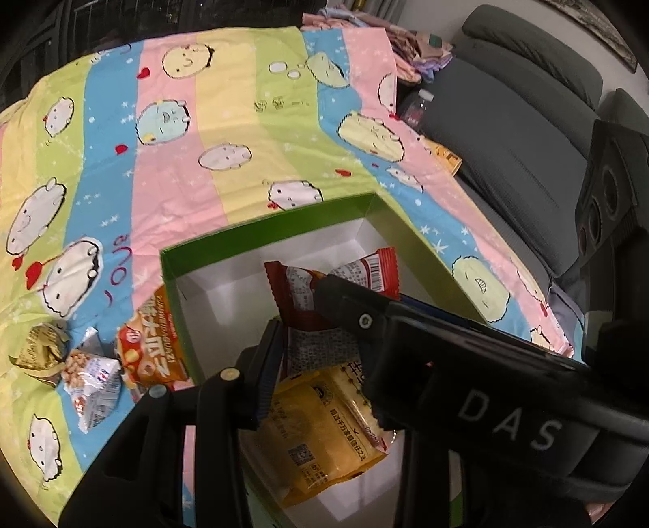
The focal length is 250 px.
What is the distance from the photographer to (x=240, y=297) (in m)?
0.21

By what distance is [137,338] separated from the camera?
12.8 cm

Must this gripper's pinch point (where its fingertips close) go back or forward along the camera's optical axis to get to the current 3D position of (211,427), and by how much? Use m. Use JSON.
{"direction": "back", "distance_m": 0.078}

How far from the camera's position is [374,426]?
0.482 ft

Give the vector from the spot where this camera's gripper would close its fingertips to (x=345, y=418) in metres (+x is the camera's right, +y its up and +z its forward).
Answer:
(0.014, -0.070, 0.016)

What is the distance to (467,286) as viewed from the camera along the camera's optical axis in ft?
0.99

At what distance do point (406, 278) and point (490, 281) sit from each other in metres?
0.19

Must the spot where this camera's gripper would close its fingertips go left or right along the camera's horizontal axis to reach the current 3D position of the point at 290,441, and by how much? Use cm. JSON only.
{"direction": "left", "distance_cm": 2.2}

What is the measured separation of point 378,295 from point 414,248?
14.1cm

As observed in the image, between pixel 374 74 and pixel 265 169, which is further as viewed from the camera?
pixel 374 74

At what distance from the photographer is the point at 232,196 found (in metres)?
0.28

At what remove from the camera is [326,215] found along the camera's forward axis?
0.22 metres

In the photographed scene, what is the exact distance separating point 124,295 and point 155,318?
90 mm

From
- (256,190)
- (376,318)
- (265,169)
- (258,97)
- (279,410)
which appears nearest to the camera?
(376,318)

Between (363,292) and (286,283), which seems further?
(286,283)

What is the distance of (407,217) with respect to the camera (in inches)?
13.61

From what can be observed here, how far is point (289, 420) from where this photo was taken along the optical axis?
0.14 meters

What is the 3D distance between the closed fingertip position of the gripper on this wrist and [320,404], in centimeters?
6.3

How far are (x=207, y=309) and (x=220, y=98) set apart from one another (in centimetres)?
39.5

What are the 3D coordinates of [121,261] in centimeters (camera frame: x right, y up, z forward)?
(-21.7, 0.4, 19.8)

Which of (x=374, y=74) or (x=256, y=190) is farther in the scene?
(x=374, y=74)

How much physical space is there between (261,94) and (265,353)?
1.557 ft

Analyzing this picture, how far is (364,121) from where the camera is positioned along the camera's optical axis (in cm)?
48.9

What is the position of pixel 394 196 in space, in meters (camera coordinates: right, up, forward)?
(0.108, 0.108, 0.367)

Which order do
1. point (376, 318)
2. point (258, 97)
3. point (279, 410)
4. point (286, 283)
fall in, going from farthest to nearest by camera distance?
point (258, 97) > point (279, 410) > point (286, 283) > point (376, 318)

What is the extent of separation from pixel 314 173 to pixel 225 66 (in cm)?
30.4

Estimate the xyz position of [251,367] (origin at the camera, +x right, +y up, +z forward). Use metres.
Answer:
(-0.027, -0.037, 0.083)
